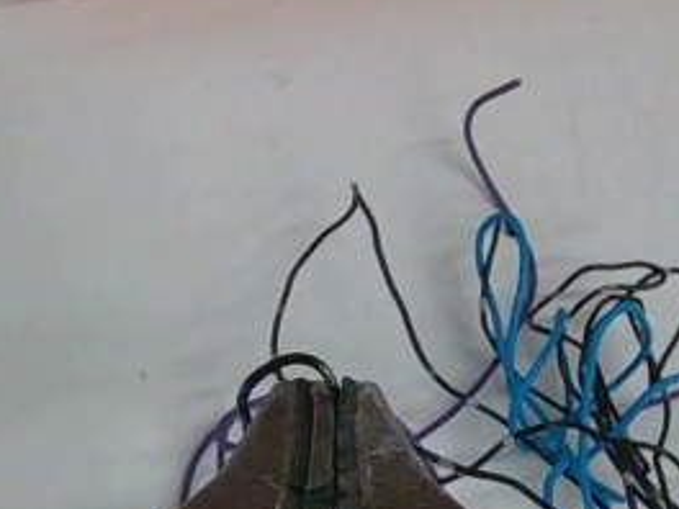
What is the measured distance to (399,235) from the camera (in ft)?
0.90

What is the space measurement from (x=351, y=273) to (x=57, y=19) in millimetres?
98

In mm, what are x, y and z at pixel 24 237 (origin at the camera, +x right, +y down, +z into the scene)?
(-74, -4, 258)

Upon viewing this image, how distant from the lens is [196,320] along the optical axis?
0.26 meters

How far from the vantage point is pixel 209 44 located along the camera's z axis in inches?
11.19

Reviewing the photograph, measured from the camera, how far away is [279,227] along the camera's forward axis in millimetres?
270

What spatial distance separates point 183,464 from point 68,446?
0.03m

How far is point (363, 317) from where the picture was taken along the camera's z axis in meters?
0.27

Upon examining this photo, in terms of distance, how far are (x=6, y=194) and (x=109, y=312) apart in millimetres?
38

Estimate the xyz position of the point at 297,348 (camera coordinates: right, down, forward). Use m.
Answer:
(-0.011, 0.022, 0.260)

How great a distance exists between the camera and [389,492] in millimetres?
100

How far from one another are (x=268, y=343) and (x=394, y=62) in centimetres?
8.4

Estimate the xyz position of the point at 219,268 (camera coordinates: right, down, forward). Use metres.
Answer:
(-0.030, 0.004, 0.264)

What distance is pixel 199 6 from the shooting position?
0.944 ft

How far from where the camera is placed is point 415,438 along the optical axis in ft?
0.84

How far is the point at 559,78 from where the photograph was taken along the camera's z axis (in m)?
0.30

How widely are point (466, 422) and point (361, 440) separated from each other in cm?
14.9
